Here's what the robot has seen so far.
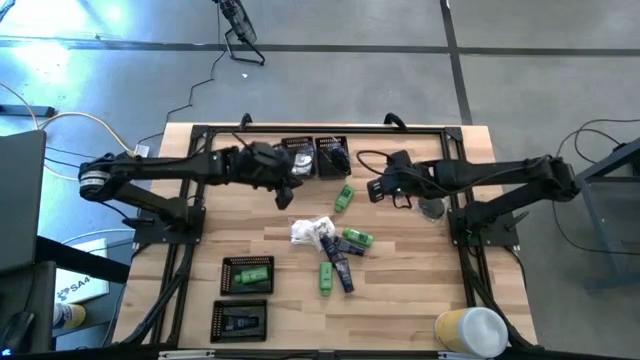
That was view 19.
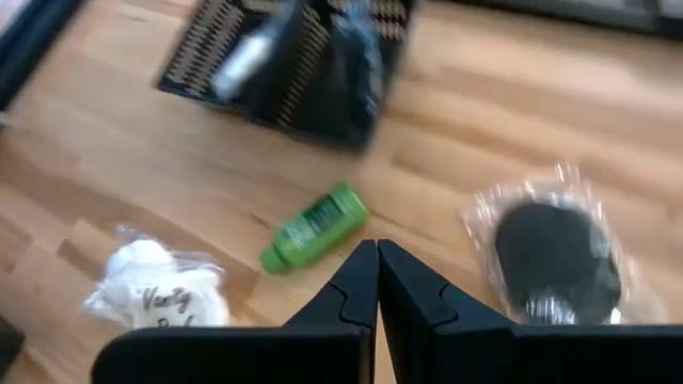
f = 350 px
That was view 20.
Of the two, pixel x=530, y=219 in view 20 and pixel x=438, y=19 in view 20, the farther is pixel x=438, y=19 in view 20.
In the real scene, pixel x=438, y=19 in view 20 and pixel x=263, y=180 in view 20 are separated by 238 millimetres, point to point.
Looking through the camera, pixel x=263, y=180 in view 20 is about 337 millimetres away.
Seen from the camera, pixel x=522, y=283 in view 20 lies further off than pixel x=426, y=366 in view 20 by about 195 millimetres.
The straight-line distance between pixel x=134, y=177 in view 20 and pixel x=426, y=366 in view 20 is 403 millimetres.
